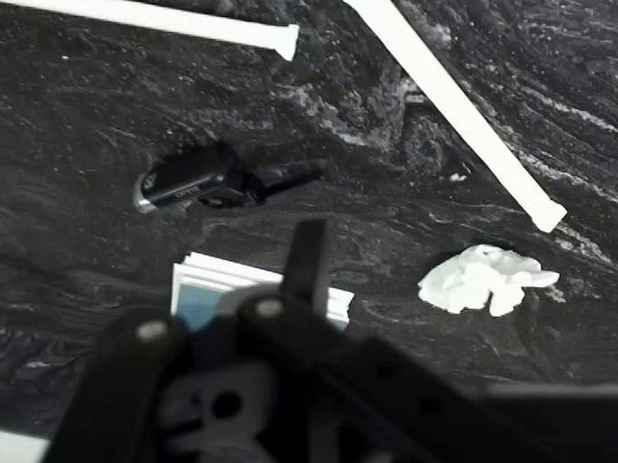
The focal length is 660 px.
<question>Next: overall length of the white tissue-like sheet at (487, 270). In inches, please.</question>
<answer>4.1 in</answer>
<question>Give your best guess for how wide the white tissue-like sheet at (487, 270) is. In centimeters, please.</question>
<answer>4.5 cm</answer>
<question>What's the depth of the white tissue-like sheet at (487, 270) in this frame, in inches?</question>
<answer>20.2 in</answer>
